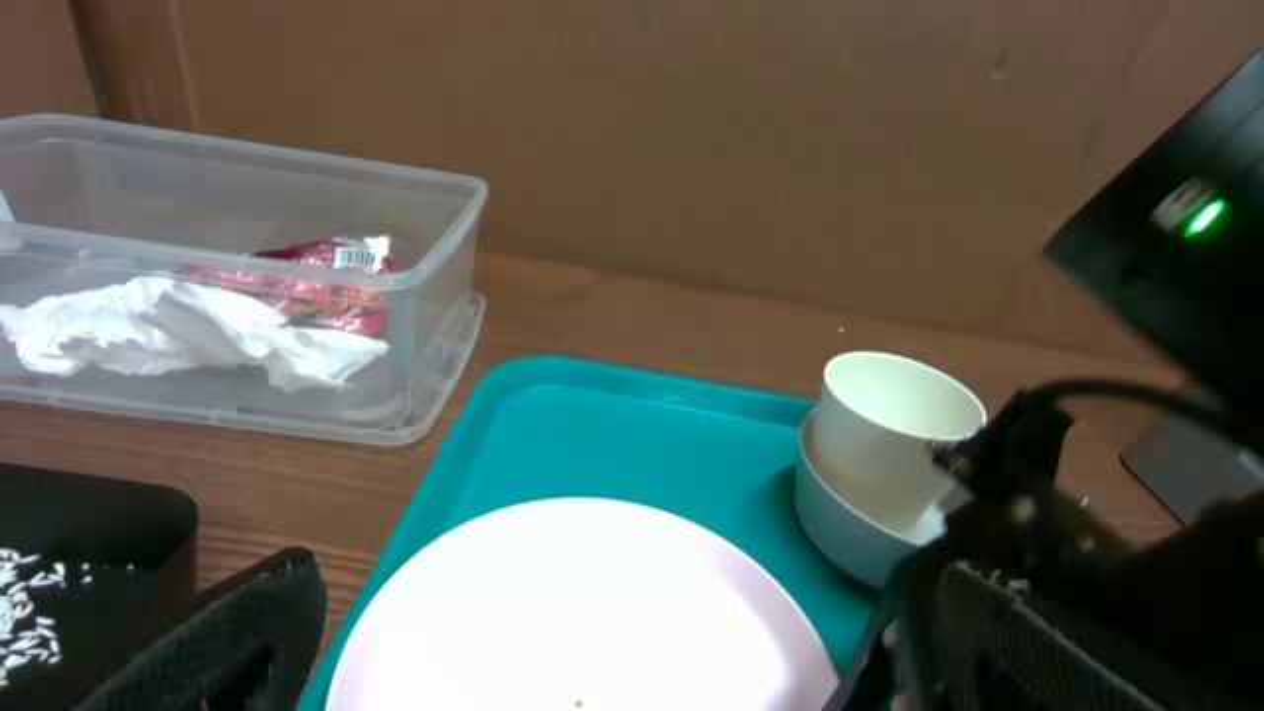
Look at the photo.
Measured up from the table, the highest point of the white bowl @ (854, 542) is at 43 mm.
